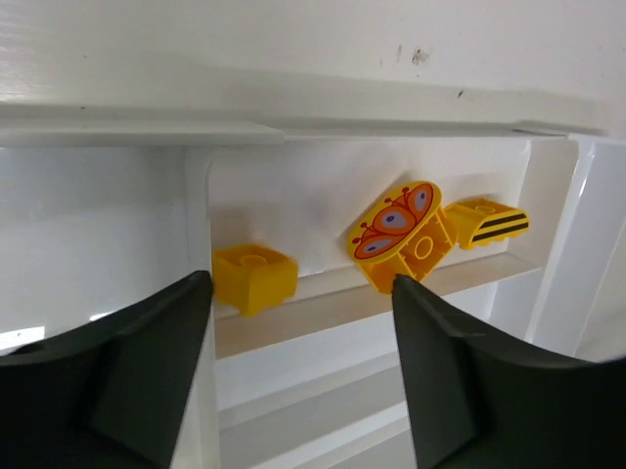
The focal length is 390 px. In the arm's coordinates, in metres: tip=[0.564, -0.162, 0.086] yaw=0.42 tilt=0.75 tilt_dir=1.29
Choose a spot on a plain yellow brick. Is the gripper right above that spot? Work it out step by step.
Plain yellow brick: pixel (252, 277)
Spot straight below the gripper: (243, 237)
Gap right in the picture ≈ -0.008 m, after correcting for the viewing angle (in raw pixels, the point is right of the landing spot)
Gap up in the picture ≈ -0.008 m
Picture right, in the arm's axes = (cos(yaw), sin(yaw)) = (cos(0.42), sin(0.42)) = (0.913, 0.408)
Picture up, in the arm's axes = (-sin(yaw), cos(yaw)) = (-0.408, 0.913)
Move = gap right × picture right + gap up × picture up = -0.008 × (0.913, 0.408) + (-0.008) × (-0.408, 0.913) = (-0.004, -0.011) m
Target = tip + move = (0.564, -0.162) + (-0.004, -0.011) = (0.560, -0.173) m
Distance to move = √((-0.004)² + (-0.011)²) = 0.012 m
Lined up (within 0.02 m)? 0.012 < 0.02, so yes
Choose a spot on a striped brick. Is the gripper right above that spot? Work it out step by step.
Striped brick: pixel (489, 221)
Spot straight below the gripper: (243, 237)
Gap right in the picture ≈ 0.153 m
Gap up in the picture ≈ -0.006 m, after correcting for the viewing angle (in raw pixels, the point is above the landing spot)
Picture right, in the arm's axes = (cos(yaw), sin(yaw)) = (cos(0.42), sin(0.42)) = (0.913, 0.408)
Picture up, in the arm's axes = (-sin(yaw), cos(yaw)) = (-0.408, 0.913)
Move = gap right × picture right + gap up × picture up = 0.153 × (0.913, 0.408) + (-0.006) × (-0.408, 0.913) = (0.142, 0.057) m
Target = tip + move = (0.564, -0.162) + (0.142, 0.057) = (0.706, -0.105) m
Distance to move = √(0.142² + 0.057²) = 0.153 m
Lined up (within 0.02 m)? 0.153 ≥ 0.02, so no
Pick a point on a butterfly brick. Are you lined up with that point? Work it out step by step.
Butterfly brick: pixel (396, 223)
Spot straight below the gripper: (243, 237)
Gap right in the picture ≈ 0.079 m
Gap up in the picture ≈ 0.002 m
Picture right, in the arm's axes = (cos(yaw), sin(yaw)) = (cos(0.42), sin(0.42)) = (0.913, 0.408)
Picture up, in the arm's axes = (-sin(yaw), cos(yaw)) = (-0.408, 0.913)
Move = gap right × picture right + gap up × picture up = 0.079 × (0.913, 0.408) + 0.002 × (-0.408, 0.913) = (0.071, 0.034) m
Target = tip + move = (0.564, -0.162) + (0.071, 0.034) = (0.635, -0.128) m
Distance to move = √(0.071² + 0.034²) = 0.079 m
Lined up (within 0.02 m)? 0.079 ≥ 0.02, so no
